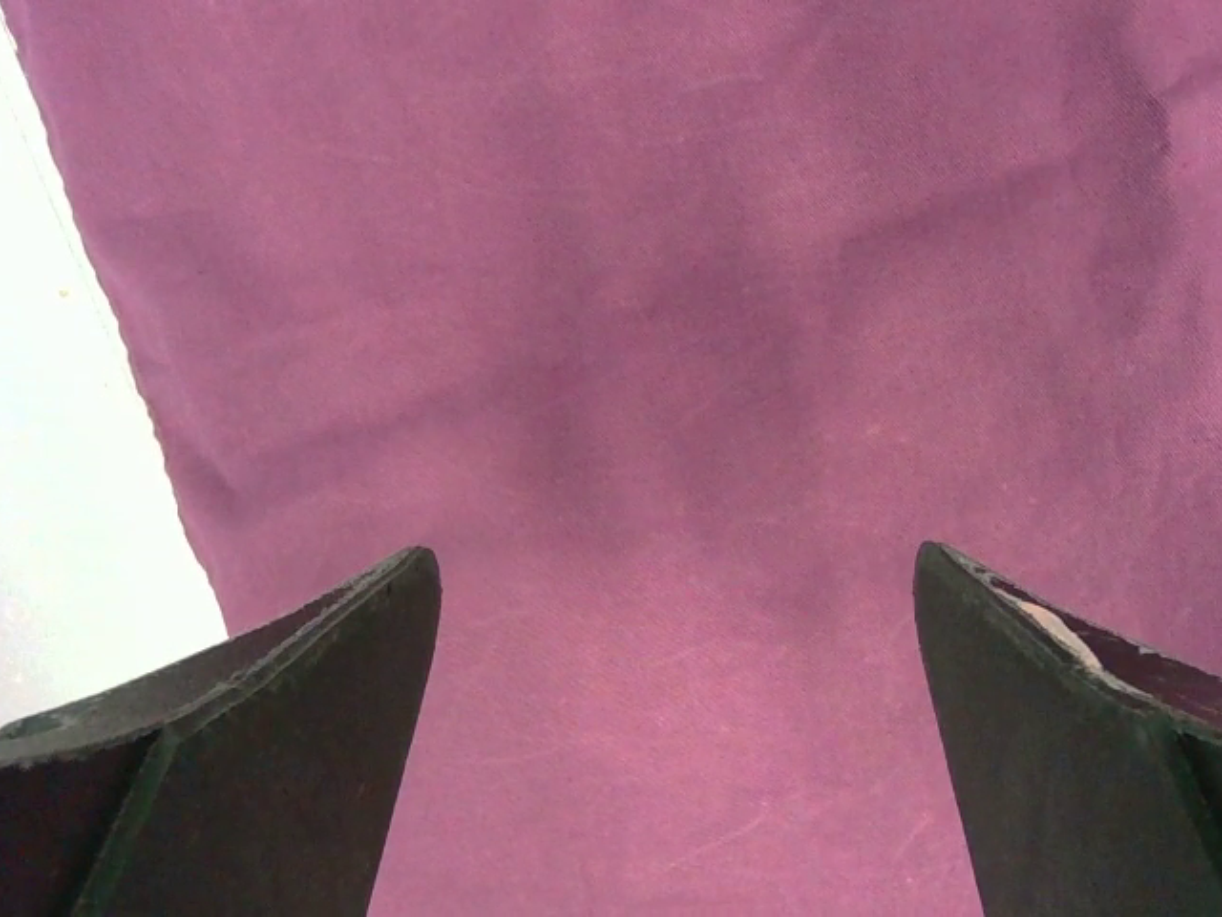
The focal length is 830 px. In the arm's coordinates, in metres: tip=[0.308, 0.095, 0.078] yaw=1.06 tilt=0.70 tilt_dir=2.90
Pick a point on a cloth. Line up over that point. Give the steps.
Cloth: pixel (682, 383)
Spot straight below the gripper: (730, 480)
Error right in the image ≈ -0.012 m
Error up in the image ≈ 0.025 m
Image right, in the arm's axes = (cos(yaw), sin(yaw)) = (cos(1.06), sin(1.06)) = (0.489, 0.872)
Image up, in the arm's axes = (-sin(yaw), cos(yaw)) = (-0.872, 0.489)
Move = error right · image right + error up · image up = -0.012 · (0.489, 0.872) + 0.025 · (-0.872, 0.489) = (-0.028, 0.002) m
Target = tip + move = (0.308, 0.095) + (-0.028, 0.002) = (0.280, 0.097) m
Distance to move = √((-0.028)² + 0.002²) = 0.028 m
Lined up before the move (within 0.02 m)? 0.028 ≥ 0.02, so no
